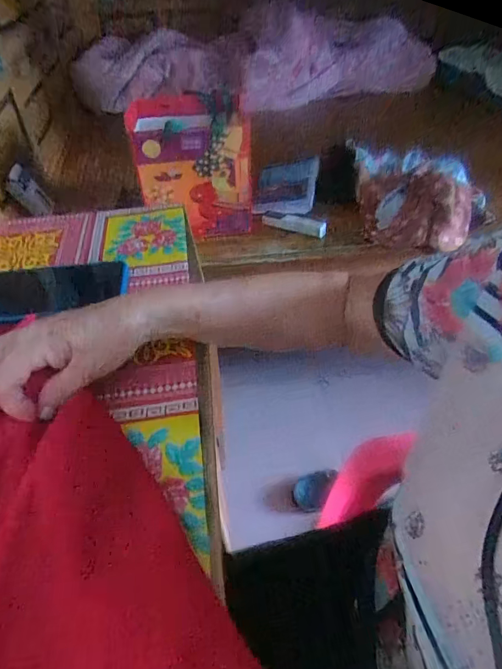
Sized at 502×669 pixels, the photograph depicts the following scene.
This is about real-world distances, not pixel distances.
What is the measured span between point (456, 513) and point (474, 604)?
0.05 meters

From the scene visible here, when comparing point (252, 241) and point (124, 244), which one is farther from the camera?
point (252, 241)

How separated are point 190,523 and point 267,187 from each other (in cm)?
98.1

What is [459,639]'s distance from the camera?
0.803 feet

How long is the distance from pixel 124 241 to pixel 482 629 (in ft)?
1.59

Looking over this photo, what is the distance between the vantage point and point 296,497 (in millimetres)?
1059

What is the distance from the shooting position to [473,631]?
0.24m

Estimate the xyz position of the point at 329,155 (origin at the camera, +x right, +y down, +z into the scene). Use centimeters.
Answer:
(21.2, -48.3, 113.7)

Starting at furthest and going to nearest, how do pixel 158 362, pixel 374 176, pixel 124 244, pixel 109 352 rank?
pixel 374 176 → pixel 124 244 → pixel 158 362 → pixel 109 352

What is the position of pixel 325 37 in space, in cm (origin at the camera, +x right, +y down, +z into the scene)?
(16.6, -66.3, 93.7)

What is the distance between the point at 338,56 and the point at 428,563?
118.7cm

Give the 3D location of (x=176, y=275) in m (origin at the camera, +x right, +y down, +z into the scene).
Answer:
(-0.081, -0.064, 0.456)

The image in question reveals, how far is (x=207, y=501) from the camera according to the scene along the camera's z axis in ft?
0.90

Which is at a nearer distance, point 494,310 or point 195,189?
point 494,310

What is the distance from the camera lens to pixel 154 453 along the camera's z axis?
301 millimetres

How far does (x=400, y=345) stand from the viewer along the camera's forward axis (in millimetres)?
340

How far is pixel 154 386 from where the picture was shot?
0.35 m

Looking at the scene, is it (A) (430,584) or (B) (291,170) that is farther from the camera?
(B) (291,170)

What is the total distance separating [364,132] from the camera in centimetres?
129.5

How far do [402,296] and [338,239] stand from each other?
0.68m

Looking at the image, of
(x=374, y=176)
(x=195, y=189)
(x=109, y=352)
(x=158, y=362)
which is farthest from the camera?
(x=374, y=176)

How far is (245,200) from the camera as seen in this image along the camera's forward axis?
0.94 meters

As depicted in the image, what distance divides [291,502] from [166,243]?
782 mm
